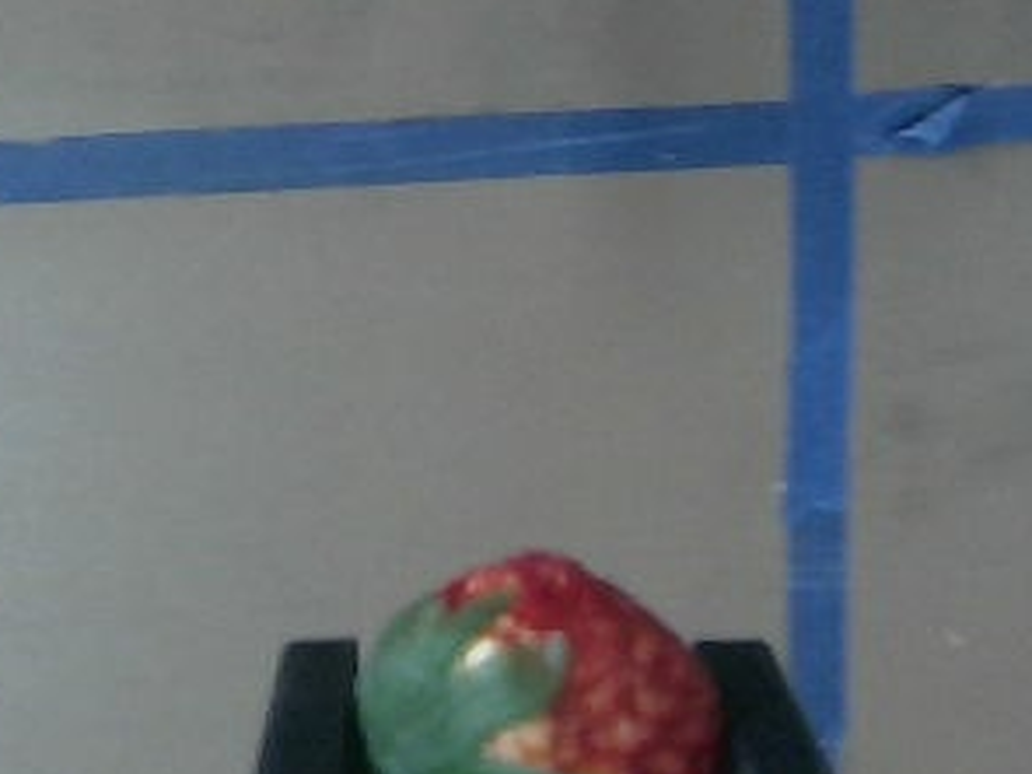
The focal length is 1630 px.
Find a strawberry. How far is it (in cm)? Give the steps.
Position in the image: (540, 719)
Edges: (368, 765), (717, 749)
Apparent span = √((717 - 368)² + (765 - 749)²) = 349 px
Actual span ≈ 2.8 cm
Depth = focal length × actual span / apparent span = 1630 × 2.8 / 349 = 13.1 cm
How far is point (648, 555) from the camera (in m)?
0.26
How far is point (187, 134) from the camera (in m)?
0.24
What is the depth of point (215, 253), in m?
0.25
